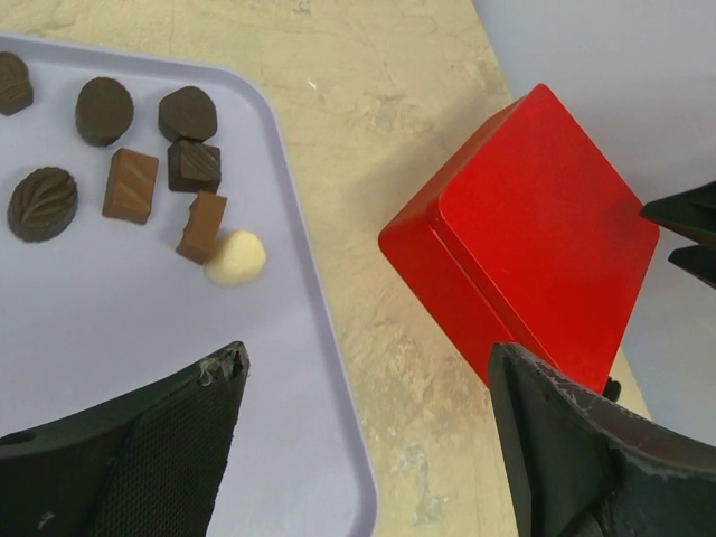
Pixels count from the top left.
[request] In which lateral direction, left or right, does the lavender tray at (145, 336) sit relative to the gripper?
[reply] left
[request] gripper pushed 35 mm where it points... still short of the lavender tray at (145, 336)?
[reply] Yes.
